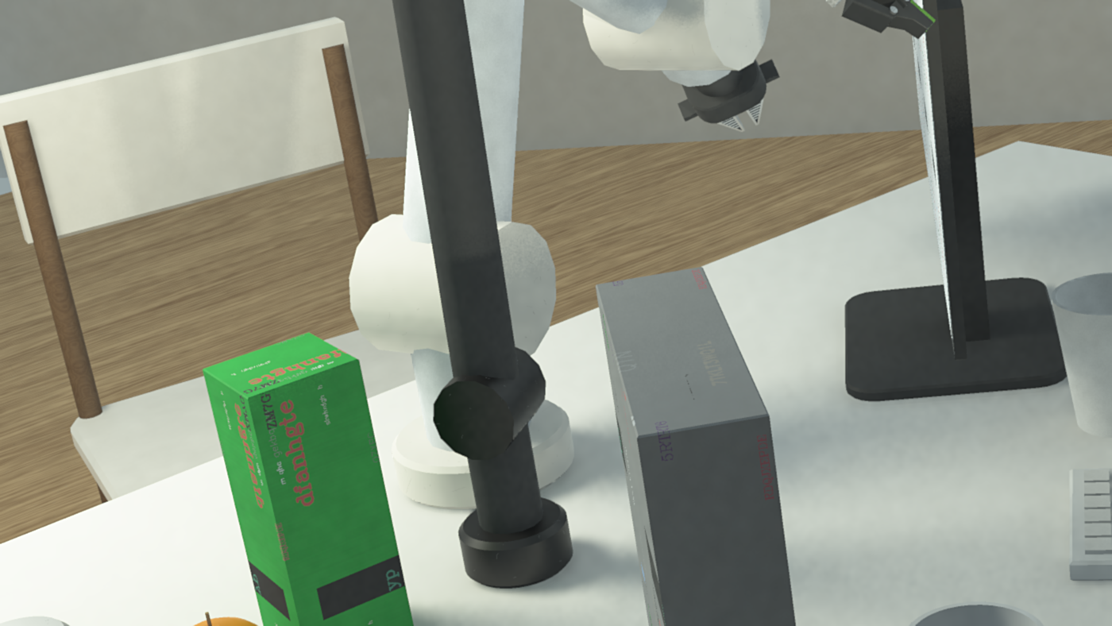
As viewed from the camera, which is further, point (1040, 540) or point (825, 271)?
point (825, 271)

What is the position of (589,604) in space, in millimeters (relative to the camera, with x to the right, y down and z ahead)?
(22, 189, 1222)

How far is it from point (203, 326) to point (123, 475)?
1900 millimetres

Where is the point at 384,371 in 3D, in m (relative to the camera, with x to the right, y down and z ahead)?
(-0.202, 0.069, 2.218)

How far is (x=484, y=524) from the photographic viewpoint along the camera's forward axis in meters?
1.264

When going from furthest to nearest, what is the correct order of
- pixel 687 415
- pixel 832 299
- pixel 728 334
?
pixel 832 299
pixel 728 334
pixel 687 415

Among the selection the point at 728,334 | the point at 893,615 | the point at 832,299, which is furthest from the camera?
the point at 832,299

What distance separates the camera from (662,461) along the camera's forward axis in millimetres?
756

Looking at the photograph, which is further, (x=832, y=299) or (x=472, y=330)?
(x=832, y=299)

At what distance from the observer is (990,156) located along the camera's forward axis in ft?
6.529

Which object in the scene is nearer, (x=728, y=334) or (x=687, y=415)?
(x=687, y=415)

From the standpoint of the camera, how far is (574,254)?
398.4 cm

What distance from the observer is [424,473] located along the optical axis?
1.382 m

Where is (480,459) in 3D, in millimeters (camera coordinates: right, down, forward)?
(-50, 96, 1231)

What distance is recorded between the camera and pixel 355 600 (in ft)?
3.866

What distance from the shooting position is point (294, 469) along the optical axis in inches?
44.70

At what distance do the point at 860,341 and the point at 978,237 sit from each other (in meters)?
0.134

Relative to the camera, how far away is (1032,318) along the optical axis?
153.2 cm

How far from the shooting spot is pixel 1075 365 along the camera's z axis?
1322mm

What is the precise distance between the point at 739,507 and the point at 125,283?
12.086 ft

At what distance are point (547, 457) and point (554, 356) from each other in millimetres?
265

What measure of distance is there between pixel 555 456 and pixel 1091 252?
0.579 meters

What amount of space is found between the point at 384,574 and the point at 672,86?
3.545m
